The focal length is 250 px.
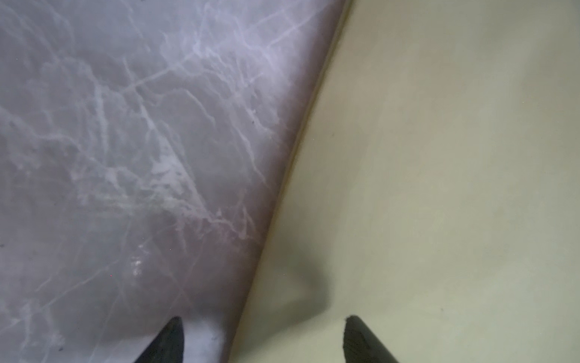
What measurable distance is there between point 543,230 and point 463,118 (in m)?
0.065

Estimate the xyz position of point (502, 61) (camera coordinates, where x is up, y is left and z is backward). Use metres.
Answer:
(0.041, -0.077, -0.102)

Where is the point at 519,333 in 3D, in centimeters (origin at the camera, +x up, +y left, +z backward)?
(-6.7, -10.7, -12.9)

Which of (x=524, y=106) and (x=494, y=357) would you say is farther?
(x=494, y=357)

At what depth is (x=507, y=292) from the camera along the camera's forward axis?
0.402 ft

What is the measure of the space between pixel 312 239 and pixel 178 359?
0.205ft

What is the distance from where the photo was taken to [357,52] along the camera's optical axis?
0.303 ft

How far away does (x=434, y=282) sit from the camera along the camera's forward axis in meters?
0.113

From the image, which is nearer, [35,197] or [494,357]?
[35,197]

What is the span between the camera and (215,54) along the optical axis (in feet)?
0.272

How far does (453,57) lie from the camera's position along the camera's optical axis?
0.320ft

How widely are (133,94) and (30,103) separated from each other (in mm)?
30

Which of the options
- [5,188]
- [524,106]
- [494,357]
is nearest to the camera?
[5,188]

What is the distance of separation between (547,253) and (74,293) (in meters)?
0.198

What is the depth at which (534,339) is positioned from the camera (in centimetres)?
13.3

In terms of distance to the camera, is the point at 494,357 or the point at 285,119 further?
the point at 494,357

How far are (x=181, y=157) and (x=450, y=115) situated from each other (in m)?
0.100

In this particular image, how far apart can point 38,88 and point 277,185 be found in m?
0.081

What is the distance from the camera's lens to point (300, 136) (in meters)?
0.095

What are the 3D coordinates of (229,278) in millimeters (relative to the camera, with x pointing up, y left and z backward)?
(-37, 25, -99)

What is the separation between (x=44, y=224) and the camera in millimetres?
78

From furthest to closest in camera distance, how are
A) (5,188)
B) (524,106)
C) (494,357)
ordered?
(494,357), (524,106), (5,188)

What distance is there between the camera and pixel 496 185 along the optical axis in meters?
0.111
